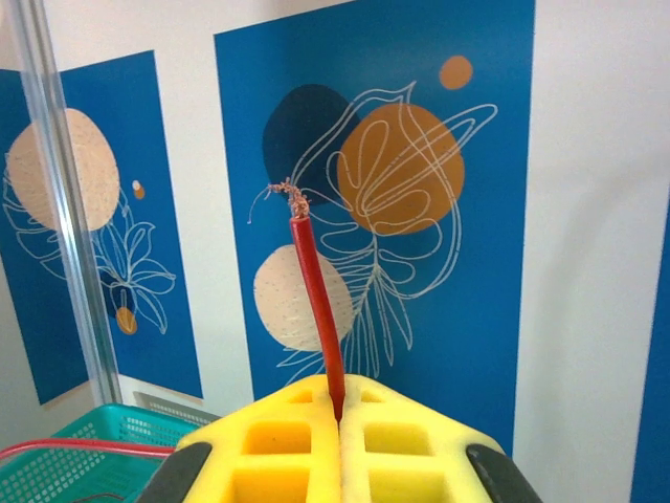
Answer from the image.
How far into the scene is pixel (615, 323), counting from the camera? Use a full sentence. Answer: Pixel (615, 323) lies at roughly 43.3 cm from the camera.
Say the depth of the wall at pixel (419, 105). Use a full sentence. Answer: From the lens, the wall at pixel (419, 105) is about 47.6 cm away.
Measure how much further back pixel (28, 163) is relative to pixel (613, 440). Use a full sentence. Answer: The depth of pixel (28, 163) exceeds that of pixel (613, 440) by 28.8 cm.
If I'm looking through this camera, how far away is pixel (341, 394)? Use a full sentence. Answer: The range from the camera to pixel (341, 394) is 8.1 cm.
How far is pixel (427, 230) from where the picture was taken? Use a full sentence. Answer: In camera coordinates, pixel (427, 230) has a depth of 50.5 cm.
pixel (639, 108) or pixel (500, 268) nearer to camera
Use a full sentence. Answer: Depth-wise, of pixel (639, 108) and pixel (500, 268), the nearer is pixel (639, 108).
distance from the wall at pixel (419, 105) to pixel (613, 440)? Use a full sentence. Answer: The distance of the wall at pixel (419, 105) from pixel (613, 440) is about 44.1 cm.
